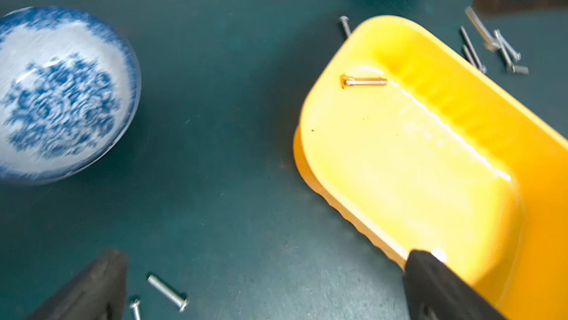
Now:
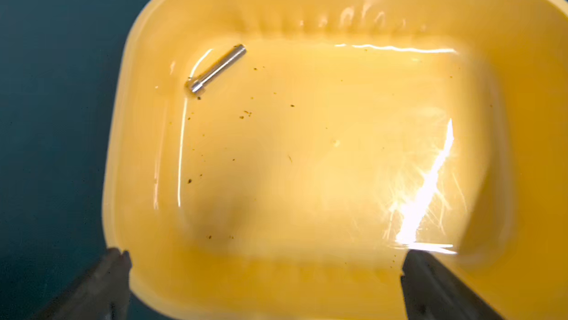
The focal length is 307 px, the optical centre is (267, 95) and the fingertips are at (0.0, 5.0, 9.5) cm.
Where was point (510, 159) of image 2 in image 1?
[512, 269]
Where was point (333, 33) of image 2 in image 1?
[445, 113]
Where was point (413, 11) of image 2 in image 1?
[504, 136]
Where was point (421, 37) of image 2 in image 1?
[494, 156]
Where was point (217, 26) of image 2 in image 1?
[384, 58]
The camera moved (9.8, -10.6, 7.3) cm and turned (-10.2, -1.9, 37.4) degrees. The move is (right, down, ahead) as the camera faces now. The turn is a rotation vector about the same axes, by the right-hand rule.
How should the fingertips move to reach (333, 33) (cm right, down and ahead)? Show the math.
In image 1: (445, 113)
Lens distortion: small
Corrected for the turn = (445, 113) rotated by (10.2, 1.9, -37.4) degrees = (420, -61)
Parallax in y = -61 - 33 = -94 px
Pixels from centre = -61 - 95 = -156 px
Depth = (focal length * move down - pixels from centre * move ahead) / parallax = (307 * (-10.6) - (-156) * 7.3) / (-94) = (-3254.2 - (-1138.8)) / (-94) = -2115.4 / (-94) = 22.5 cm
Right of the camera ~ 4.9 cm
Down from the camera ~ -4.3 cm
Offset = (right, down, depth) - fingertips = (4.9, -4.3, 22.5) - (0.0, 5.0, 9.5) = (4.9, -9.3, 13.0) cm
Between the fingers? no
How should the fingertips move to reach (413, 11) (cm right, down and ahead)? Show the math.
In image 1: (504, 136)
Lens distortion: small, but non-square pixels can throw off triangulation
Depth by eye ~ 19.1 cm
Right of the camera ~ 9.1 cm
Down from the camera ~ -4.9 cm
Offset = (right, down, depth) - fingertips = (9.1, -4.9, 19.1) - (0.0, 5.0, 9.5) = (9.1, -9.9, 9.6) cm
Between the fingers? no
